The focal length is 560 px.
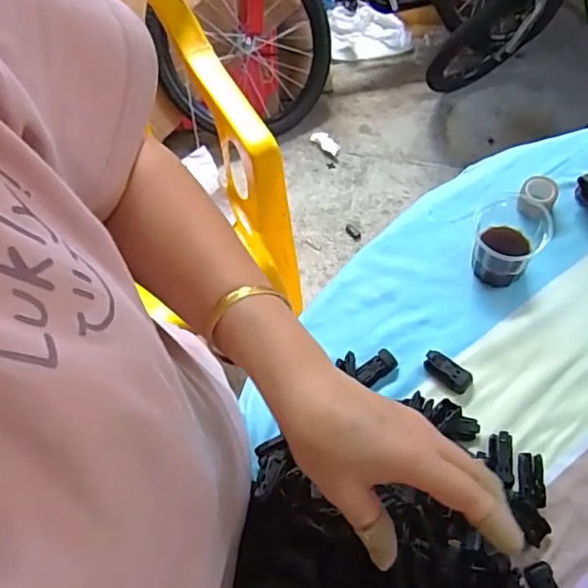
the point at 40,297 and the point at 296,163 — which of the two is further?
the point at 296,163

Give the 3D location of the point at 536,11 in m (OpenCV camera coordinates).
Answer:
(0.647, -0.747, 1.498)

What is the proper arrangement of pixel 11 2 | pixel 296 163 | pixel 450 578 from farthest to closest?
pixel 296 163
pixel 450 578
pixel 11 2

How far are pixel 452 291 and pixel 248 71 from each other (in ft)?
4.642

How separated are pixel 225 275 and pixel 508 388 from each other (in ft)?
0.996

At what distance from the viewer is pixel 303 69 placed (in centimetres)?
178.9

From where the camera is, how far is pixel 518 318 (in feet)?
1.742

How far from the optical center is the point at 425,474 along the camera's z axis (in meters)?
0.273

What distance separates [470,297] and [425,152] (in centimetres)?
130.8

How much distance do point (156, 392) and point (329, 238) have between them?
1381 mm

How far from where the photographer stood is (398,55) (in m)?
1.976

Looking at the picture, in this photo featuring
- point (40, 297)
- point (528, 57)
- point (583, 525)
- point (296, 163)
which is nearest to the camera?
point (40, 297)

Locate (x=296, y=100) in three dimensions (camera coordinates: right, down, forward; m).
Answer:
(0.018, -0.601, 1.835)

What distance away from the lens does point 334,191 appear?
171.3 cm

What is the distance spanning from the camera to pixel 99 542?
0.714 ft

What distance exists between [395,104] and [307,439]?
5.683ft

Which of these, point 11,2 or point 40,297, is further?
point 11,2

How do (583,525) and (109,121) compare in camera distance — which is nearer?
(109,121)

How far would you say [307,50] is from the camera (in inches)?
69.80

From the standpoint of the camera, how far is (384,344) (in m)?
0.532

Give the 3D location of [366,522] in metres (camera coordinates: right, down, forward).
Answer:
(0.038, 0.123, 0.287)

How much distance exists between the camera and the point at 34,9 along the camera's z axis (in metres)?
0.249

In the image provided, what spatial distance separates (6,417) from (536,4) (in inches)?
65.27
